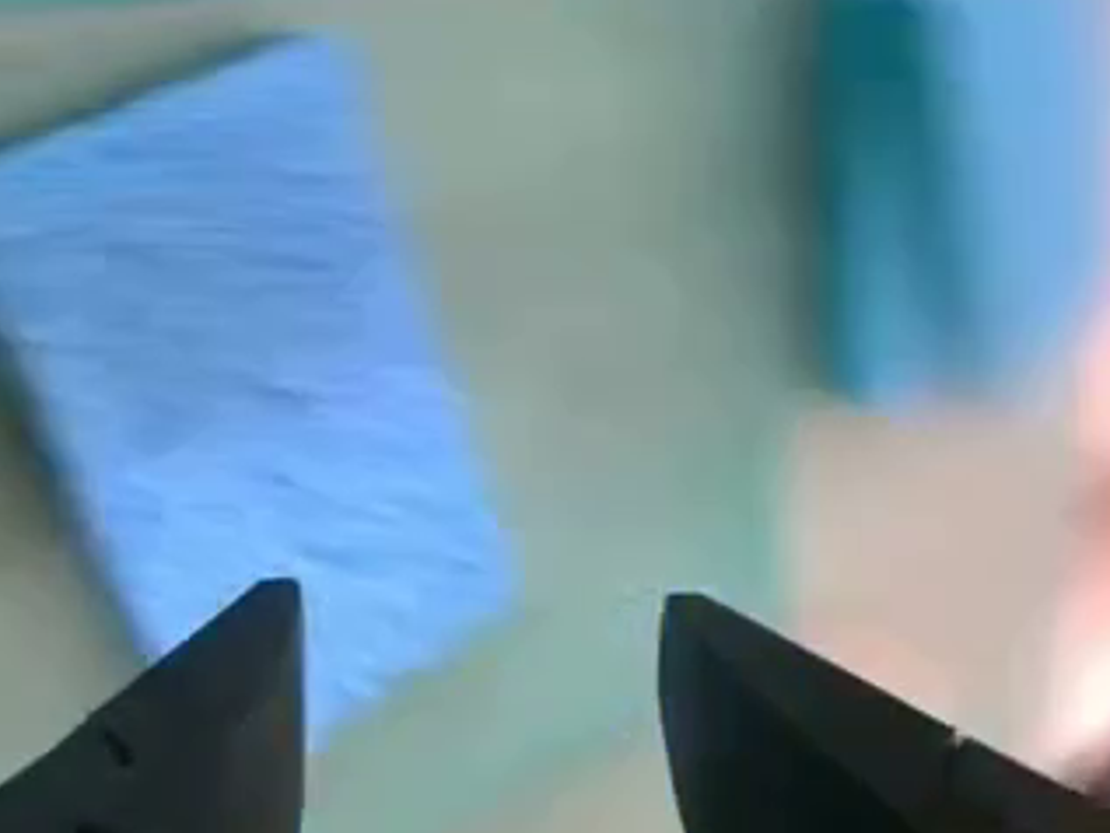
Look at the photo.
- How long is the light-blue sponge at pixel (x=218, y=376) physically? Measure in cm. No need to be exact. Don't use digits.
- ten centimetres
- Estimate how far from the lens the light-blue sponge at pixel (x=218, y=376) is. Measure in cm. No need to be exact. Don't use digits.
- sixteen centimetres
